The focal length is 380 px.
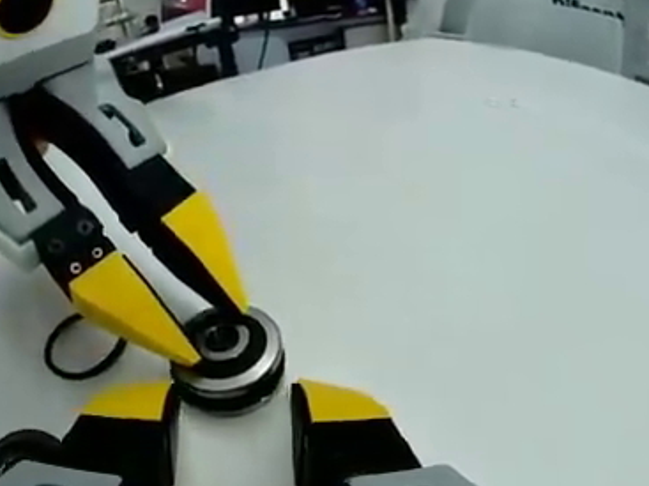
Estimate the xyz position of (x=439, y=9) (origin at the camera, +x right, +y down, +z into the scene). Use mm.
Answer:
(770, -1327, 1848)

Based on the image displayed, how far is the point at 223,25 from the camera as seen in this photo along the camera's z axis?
0.600 meters

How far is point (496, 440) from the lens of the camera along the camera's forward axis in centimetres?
11.1

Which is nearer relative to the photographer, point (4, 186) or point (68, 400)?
point (4, 186)

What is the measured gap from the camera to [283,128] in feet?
1.156

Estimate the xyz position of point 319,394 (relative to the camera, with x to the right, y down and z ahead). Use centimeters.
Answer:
(0.0, 4.3, 10.1)

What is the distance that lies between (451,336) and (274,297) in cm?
8.2

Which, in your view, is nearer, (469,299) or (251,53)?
(469,299)

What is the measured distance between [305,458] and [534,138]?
1.118ft

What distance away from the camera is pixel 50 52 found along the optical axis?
0.094 meters

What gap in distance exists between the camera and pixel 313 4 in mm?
2320

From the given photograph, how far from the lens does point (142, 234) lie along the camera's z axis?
0.424 ft

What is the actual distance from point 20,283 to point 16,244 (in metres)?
0.123

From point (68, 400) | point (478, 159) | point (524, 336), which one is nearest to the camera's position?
point (68, 400)

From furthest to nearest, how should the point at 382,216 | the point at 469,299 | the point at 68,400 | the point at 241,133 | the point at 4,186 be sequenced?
the point at 241,133 → the point at 382,216 → the point at 469,299 → the point at 68,400 → the point at 4,186

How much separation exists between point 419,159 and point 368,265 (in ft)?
0.424

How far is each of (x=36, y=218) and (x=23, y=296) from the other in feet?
0.379

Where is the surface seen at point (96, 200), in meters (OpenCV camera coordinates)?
(-0.180, -0.031, 0.256)

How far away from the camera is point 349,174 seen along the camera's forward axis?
26.8cm

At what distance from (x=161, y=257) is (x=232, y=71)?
2.461 ft

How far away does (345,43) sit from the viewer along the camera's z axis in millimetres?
1988

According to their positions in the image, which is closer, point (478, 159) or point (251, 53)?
point (478, 159)

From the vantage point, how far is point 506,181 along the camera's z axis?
25.0cm
